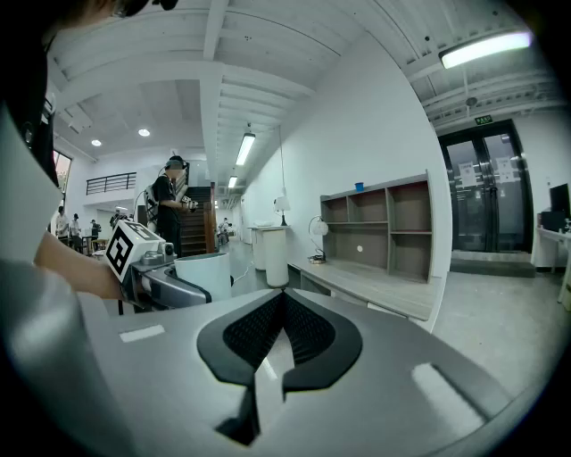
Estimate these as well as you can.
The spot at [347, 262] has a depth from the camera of 1.06 metres.
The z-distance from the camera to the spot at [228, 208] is 4.19 metres.
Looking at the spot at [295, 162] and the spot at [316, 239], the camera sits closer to the spot at [316, 239].
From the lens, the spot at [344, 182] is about 1.12 metres away.
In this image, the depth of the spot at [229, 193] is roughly 4.14 metres.
